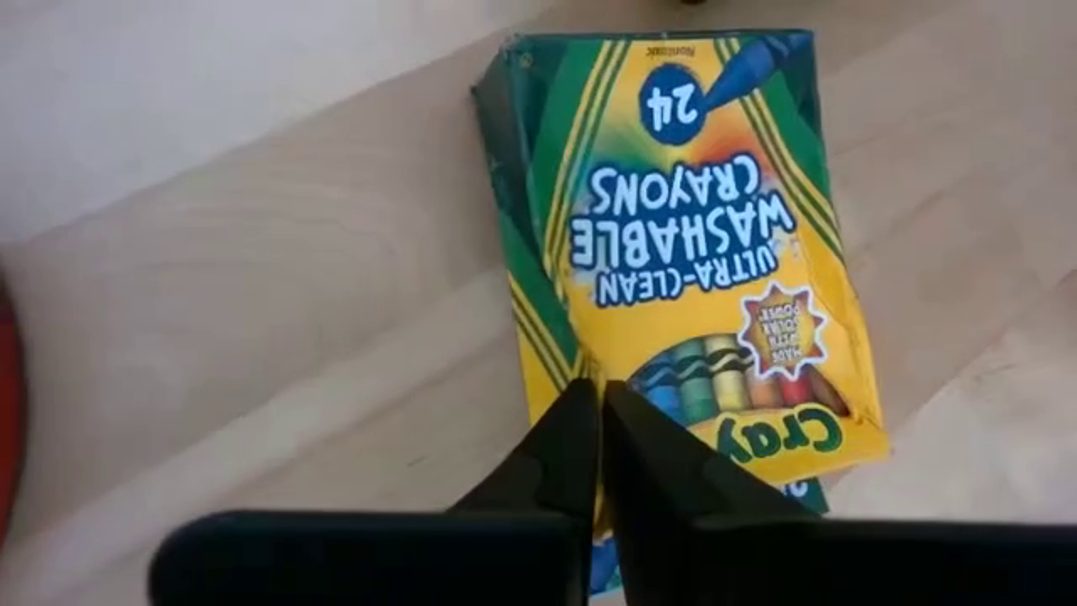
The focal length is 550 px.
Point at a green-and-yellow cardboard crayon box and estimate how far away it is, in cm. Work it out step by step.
Pixel: (682, 288)
Edge pixels: (510, 284), (839, 228)
Size in pixels = sqrt((839 - 510)^2 + (284 - 228)^2) = 334 px
Real size: about 7.4 cm
Depth = focal length * real size / size in pixels = 550 * 7.4 / 334 = 12.2 cm
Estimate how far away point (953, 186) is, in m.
0.16
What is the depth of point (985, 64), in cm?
17.2
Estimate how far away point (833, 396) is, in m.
0.12
